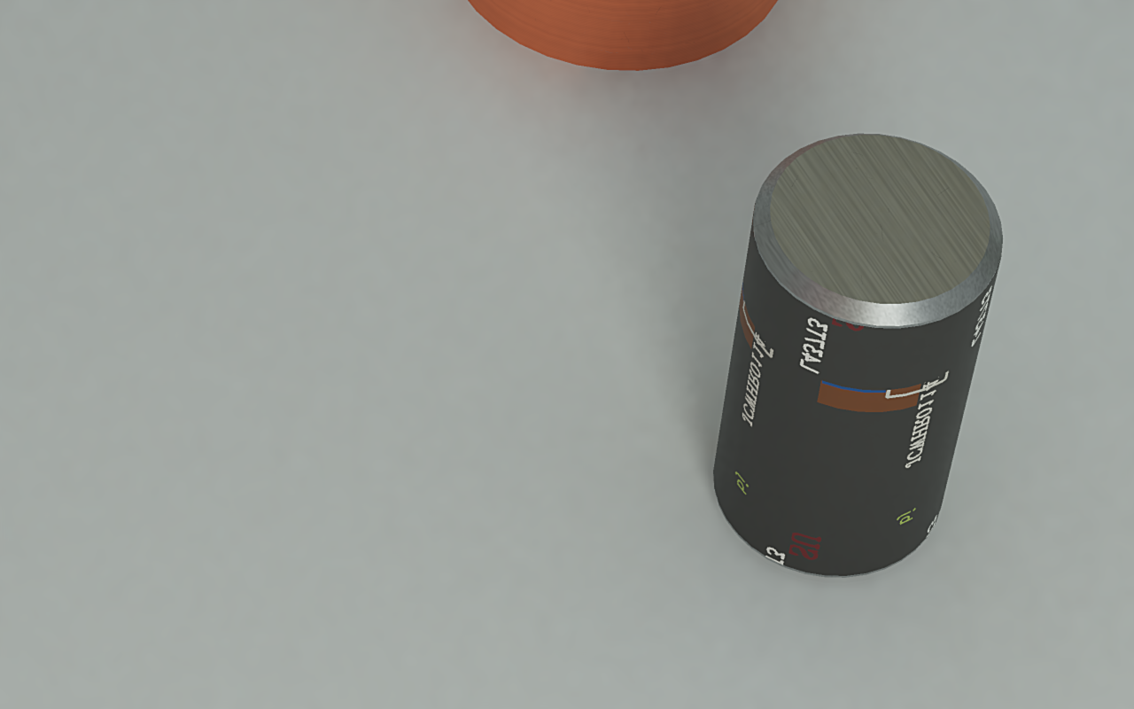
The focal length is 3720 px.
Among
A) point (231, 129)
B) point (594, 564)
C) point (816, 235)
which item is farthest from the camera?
point (231, 129)

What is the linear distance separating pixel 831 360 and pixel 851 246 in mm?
30

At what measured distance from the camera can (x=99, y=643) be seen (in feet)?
3.355

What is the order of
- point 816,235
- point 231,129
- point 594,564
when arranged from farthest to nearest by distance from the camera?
point 231,129
point 594,564
point 816,235

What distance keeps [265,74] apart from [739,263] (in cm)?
16.1

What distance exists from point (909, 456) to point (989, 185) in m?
0.164

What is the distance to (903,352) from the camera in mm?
966

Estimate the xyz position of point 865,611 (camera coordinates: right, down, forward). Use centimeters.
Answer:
(8.4, 7.2, 104.5)

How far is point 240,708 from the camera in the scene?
1.012 m

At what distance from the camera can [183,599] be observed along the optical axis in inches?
40.68

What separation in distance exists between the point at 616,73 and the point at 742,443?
183mm

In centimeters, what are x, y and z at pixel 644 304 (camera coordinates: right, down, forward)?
(2.3, -1.5, 110.8)

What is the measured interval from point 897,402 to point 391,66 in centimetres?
24.9

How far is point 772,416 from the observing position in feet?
3.289

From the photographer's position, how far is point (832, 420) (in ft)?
3.249

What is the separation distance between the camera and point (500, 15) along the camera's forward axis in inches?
45.96

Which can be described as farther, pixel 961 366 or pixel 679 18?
pixel 679 18

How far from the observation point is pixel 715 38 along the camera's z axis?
1167mm

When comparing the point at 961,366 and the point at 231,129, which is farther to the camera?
the point at 231,129

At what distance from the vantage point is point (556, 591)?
3.420 feet

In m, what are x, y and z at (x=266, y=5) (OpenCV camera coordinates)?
(-0.095, -0.110, 1.174)

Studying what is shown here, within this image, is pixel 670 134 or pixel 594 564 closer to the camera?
pixel 594 564

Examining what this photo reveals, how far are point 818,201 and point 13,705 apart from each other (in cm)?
25.7
